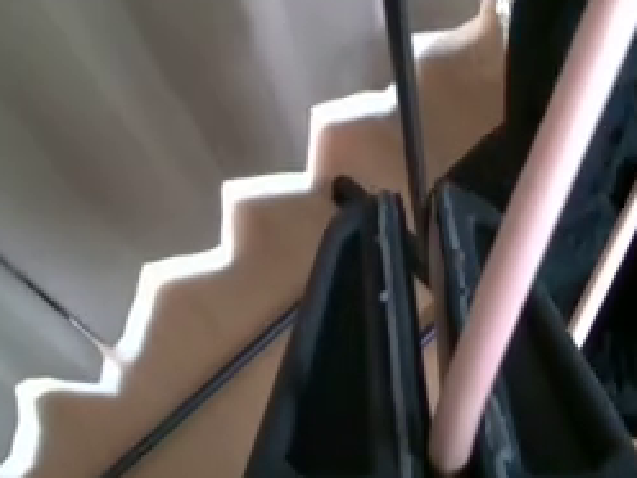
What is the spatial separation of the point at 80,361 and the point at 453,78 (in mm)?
786

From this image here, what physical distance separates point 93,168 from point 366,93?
520mm

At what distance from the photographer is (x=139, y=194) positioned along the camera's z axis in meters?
1.200

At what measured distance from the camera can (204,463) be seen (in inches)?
48.04

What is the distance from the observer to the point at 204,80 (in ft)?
3.805

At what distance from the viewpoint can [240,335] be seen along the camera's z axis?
131.3 cm

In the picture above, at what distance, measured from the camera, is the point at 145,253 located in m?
1.309

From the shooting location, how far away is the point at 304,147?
4.580 ft

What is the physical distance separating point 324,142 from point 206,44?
38.7 cm

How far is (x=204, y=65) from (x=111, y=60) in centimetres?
15.3

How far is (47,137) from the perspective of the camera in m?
1.032

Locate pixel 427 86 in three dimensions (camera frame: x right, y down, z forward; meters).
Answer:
(0.196, -0.268, 1.477)

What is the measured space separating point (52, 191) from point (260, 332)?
0.388 m

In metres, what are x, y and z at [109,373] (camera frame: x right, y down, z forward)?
(-0.323, 0.212, 1.321)

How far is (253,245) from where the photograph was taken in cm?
138.9

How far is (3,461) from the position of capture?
128.7 centimetres

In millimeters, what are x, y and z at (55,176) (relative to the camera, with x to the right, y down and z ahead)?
(-331, -79, 1083)

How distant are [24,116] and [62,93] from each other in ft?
0.168
